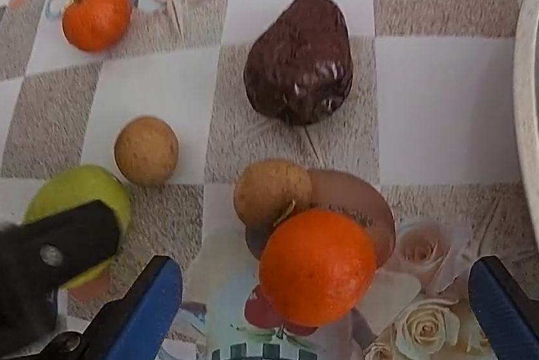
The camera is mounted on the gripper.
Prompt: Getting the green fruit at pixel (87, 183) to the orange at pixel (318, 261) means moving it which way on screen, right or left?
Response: right

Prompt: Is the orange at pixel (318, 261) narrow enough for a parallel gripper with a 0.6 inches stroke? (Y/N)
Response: N

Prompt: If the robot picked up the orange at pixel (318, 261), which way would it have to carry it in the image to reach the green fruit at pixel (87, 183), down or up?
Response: up

